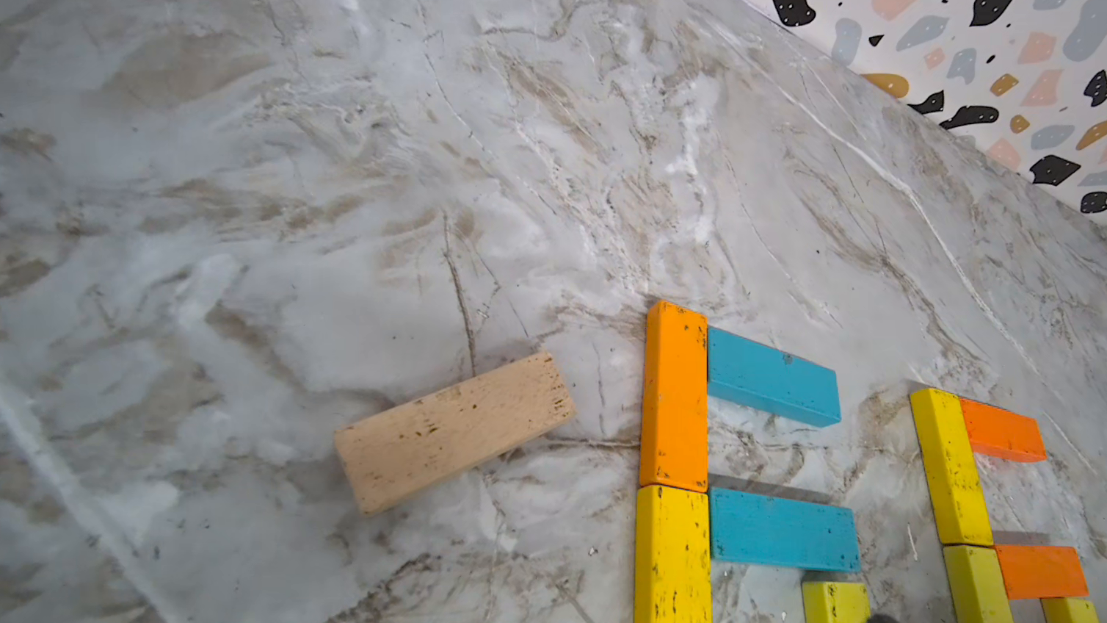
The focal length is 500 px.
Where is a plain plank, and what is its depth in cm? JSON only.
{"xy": [432, 437], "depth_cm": 18.1}
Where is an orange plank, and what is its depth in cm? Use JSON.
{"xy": [1043, 571], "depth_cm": 30.8}
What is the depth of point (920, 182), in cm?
43.9
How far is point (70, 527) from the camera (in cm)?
14.4
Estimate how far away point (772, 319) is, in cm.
30.1
